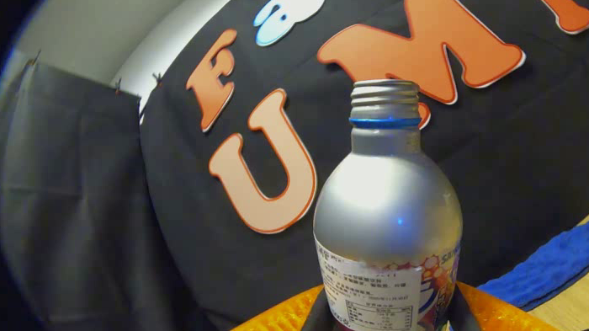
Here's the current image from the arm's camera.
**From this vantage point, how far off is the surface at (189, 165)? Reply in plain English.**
I'd estimate 77.2 cm.

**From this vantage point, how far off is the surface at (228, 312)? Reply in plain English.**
I'd estimate 59.5 cm.

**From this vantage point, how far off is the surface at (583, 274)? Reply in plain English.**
I'd estimate 16.8 cm.

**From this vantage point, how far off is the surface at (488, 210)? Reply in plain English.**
I'd estimate 36.6 cm.

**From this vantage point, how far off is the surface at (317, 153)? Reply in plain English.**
I'd estimate 52.3 cm.

